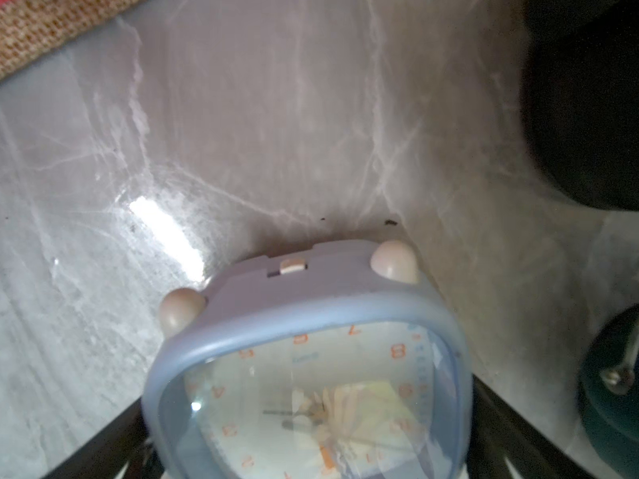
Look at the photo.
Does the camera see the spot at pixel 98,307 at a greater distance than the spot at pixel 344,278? Yes
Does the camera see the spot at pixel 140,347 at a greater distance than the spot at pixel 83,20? Yes
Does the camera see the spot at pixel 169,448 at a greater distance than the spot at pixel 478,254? No
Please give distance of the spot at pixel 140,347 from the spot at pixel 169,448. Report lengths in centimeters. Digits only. 5.3
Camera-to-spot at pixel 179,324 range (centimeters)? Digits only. 7.0
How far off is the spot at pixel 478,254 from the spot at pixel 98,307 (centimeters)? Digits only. 15.9
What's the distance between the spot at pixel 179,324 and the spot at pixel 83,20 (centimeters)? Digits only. 9.4
